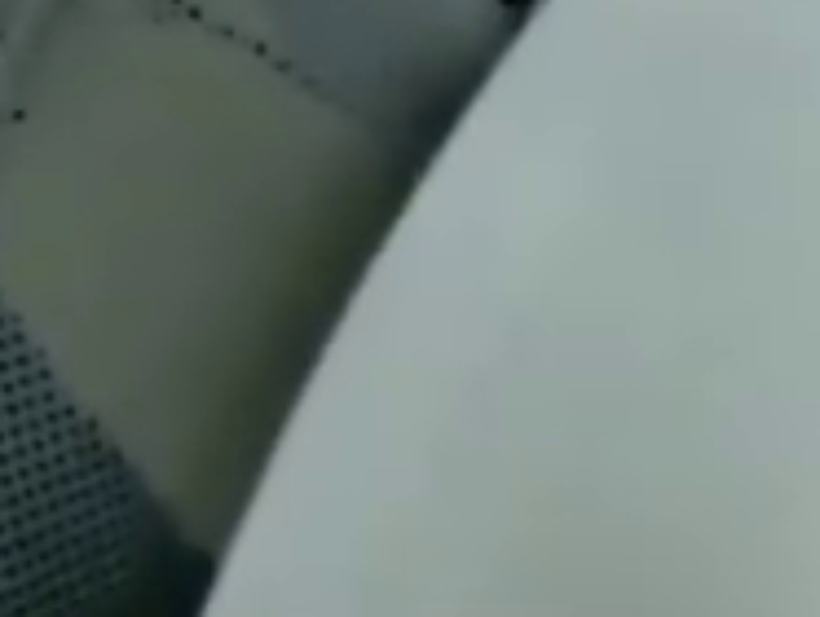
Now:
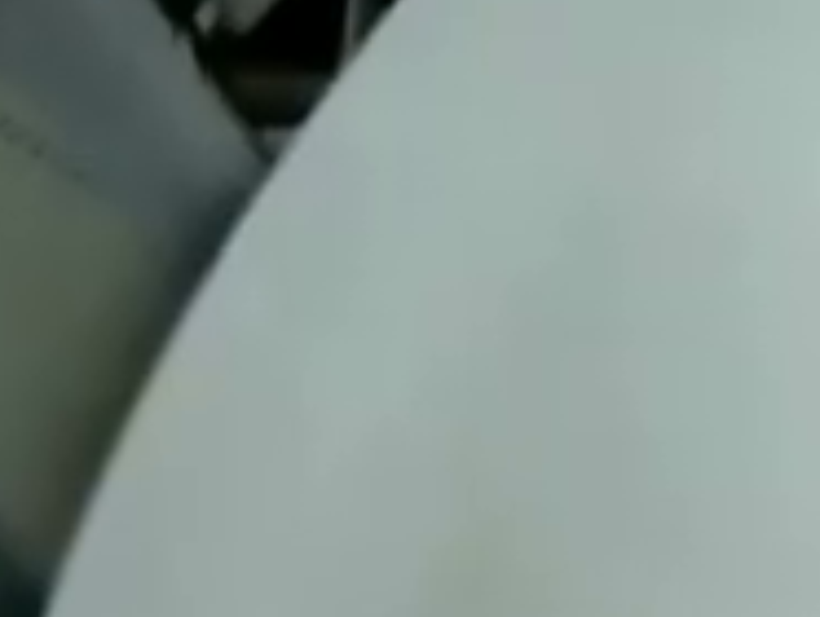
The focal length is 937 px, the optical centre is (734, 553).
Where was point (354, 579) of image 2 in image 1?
[699, 556]
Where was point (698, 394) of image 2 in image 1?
out of view
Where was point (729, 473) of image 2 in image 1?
out of view
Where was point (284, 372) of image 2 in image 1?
[573, 270]
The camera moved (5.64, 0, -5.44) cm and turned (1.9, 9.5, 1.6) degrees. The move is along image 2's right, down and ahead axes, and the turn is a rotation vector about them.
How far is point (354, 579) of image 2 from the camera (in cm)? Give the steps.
In image 1: (699, 556)
Lens distortion: too large to triangulate
Depth ≈ 20.1 cm
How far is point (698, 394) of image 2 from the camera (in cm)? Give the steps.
In image 1: out of view, so can't triangulate
Depth ≈ 23.2 cm
